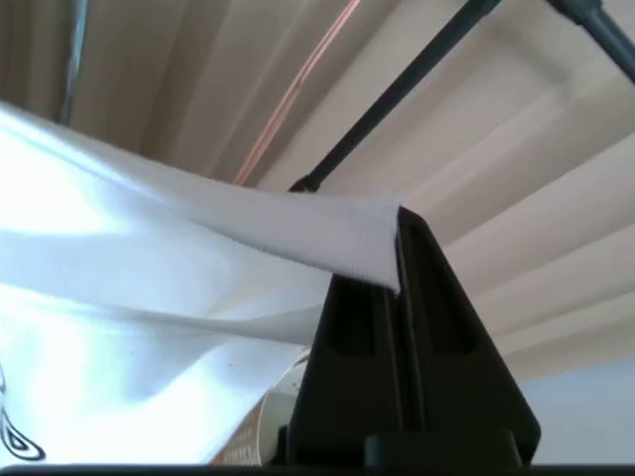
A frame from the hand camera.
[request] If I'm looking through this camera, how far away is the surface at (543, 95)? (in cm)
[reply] around 60.0cm
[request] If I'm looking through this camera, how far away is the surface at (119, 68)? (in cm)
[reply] around 78.7cm
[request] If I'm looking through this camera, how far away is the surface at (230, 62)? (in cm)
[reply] around 72.3cm
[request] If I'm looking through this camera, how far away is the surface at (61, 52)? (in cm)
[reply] around 77.2cm
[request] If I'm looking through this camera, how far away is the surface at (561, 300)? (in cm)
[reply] around 96.2cm
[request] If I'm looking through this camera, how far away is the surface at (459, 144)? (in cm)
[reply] around 70.9cm
